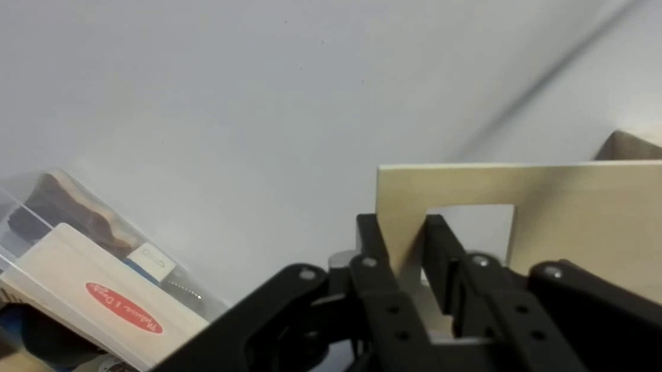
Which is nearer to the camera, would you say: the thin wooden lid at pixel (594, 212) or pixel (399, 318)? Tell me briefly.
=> Going with pixel (399, 318).
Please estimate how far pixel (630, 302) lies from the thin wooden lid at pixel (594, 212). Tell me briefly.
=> About 6.2cm apart.
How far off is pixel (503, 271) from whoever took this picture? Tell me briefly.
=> Roughly 12.4cm from the viewpoint.
